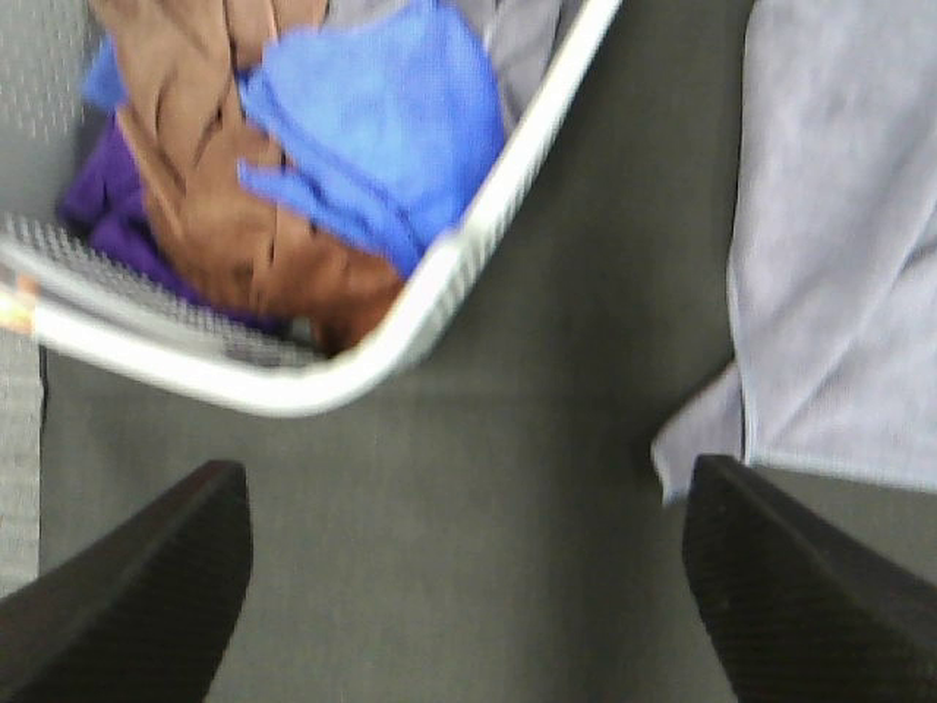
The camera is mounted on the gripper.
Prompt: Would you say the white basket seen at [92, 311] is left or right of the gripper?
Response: Left

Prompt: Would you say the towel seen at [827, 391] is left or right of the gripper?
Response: Right

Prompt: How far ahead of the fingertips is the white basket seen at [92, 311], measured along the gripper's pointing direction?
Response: Approx. 15.0 centimetres

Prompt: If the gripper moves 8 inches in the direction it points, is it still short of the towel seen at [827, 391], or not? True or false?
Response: True

